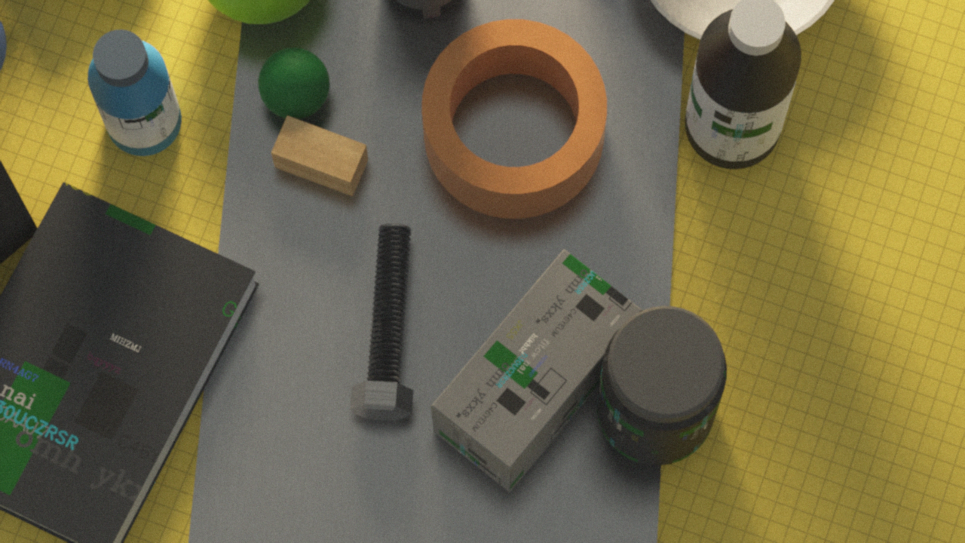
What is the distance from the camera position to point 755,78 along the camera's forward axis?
1.52m

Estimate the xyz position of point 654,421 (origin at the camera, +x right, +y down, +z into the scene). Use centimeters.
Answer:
(9.4, 8.2, 150.5)

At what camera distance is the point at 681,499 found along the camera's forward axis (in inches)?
62.73

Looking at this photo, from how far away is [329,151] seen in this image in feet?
5.33

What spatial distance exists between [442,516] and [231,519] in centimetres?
12.2

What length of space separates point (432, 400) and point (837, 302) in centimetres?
24.6

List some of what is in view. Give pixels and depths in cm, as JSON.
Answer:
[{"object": "jar", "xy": [660, 385], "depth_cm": 149.3}, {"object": "box", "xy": [532, 371], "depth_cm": 154.7}]

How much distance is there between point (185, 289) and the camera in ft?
5.26

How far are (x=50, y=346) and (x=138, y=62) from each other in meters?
0.17

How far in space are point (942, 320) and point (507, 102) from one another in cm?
29.0

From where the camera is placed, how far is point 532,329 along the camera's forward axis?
1.55 meters

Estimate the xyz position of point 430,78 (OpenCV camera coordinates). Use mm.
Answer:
(-30, -114, 1615)

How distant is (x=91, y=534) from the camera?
156.1cm

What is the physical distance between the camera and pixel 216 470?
5.244 ft

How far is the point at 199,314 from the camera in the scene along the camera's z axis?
159.8 cm
